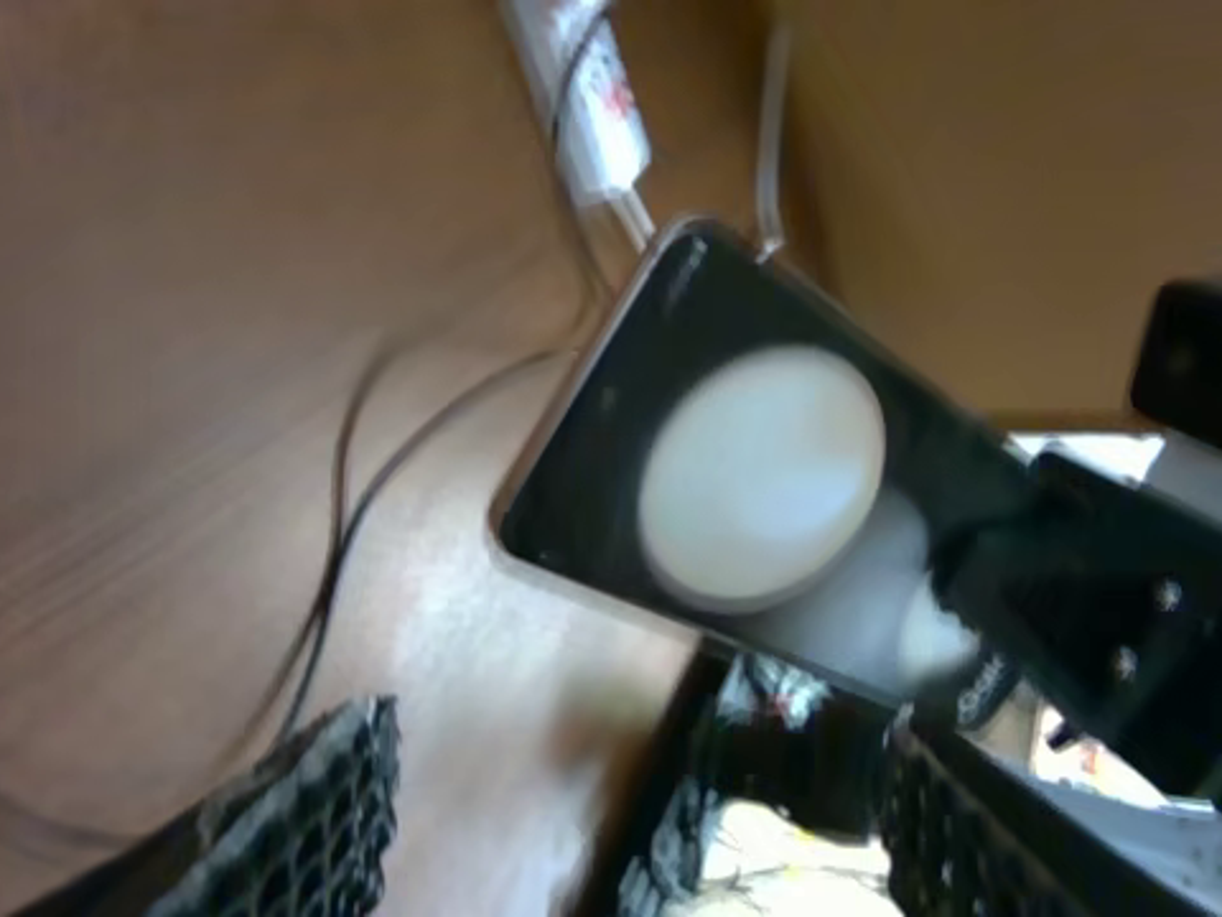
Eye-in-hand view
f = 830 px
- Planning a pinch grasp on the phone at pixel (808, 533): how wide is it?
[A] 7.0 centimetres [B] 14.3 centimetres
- A
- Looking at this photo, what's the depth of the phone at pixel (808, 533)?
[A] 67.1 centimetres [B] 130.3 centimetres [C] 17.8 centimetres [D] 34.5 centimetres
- C
